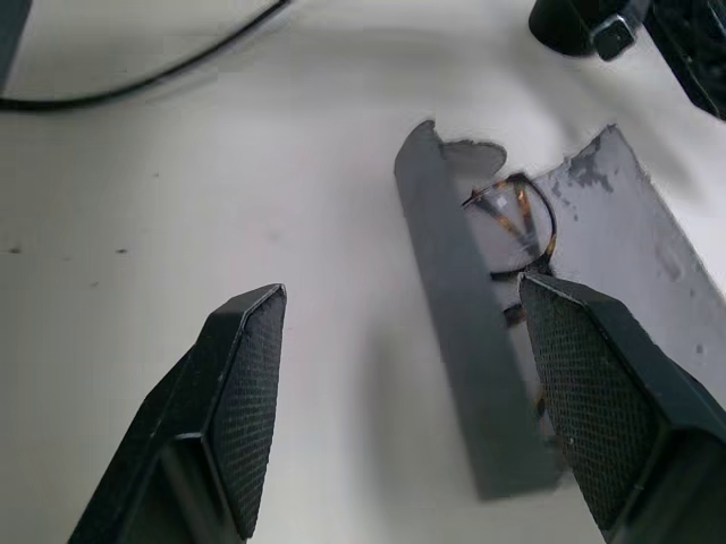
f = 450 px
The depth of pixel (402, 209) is 221 mm.
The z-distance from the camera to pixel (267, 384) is 82 mm.
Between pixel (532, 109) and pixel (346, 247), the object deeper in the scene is pixel (532, 109).
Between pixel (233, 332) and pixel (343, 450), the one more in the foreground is pixel (233, 332).
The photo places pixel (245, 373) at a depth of 71 mm.
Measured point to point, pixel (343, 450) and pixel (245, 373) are 96 mm apart.
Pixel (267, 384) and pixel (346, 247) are 125 mm apart.
